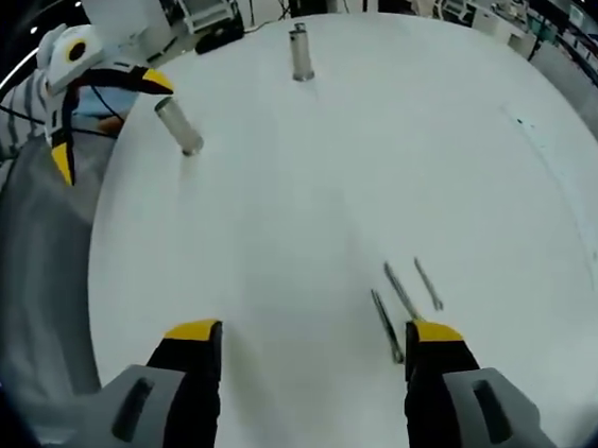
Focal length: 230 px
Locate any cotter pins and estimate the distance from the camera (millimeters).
(402, 295), 128 mm
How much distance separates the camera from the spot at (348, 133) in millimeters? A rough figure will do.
187
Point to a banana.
Banana not visible.
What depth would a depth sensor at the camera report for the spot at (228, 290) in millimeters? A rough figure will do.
145
